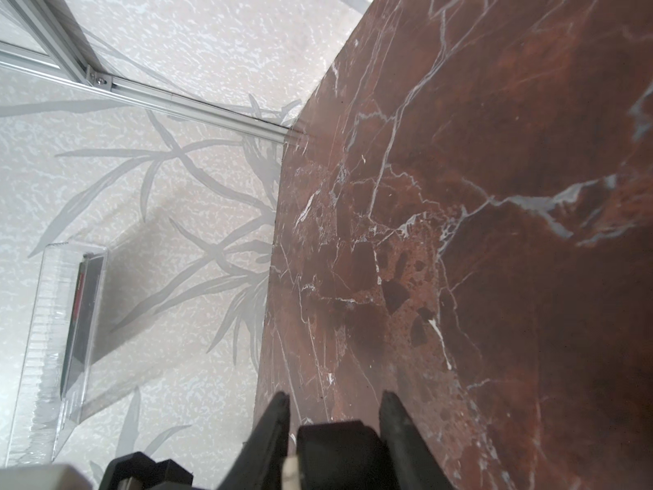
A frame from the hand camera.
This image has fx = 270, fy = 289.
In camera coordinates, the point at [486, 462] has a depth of 12 cm.
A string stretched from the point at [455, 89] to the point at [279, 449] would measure 19 cm.
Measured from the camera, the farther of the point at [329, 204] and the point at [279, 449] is the point at [329, 204].
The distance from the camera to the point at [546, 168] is 11 cm.
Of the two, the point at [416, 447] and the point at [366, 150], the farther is the point at [366, 150].
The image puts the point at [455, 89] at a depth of 16 cm.
